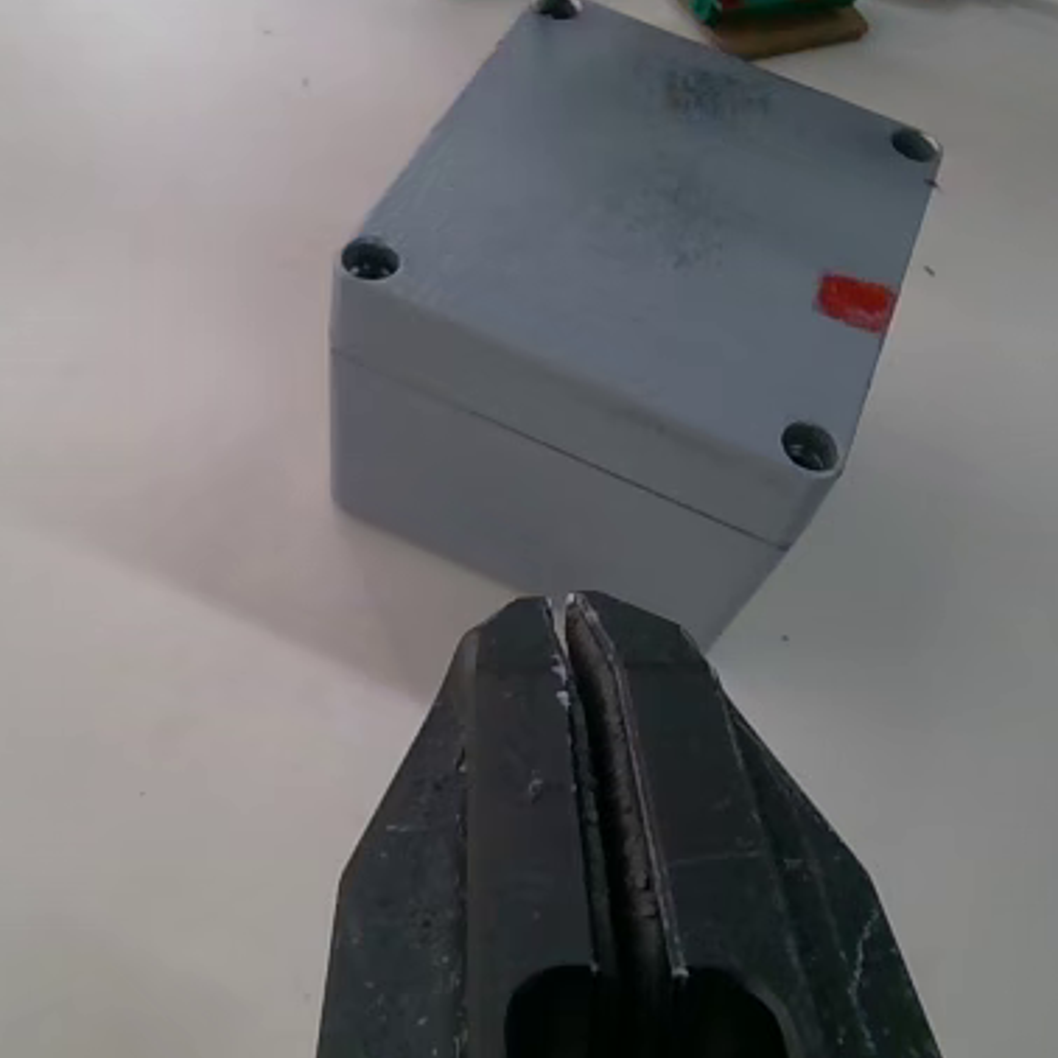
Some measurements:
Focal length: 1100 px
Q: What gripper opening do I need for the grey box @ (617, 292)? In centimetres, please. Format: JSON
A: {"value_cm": 6}
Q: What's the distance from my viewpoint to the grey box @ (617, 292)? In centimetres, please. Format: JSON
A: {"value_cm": 14}
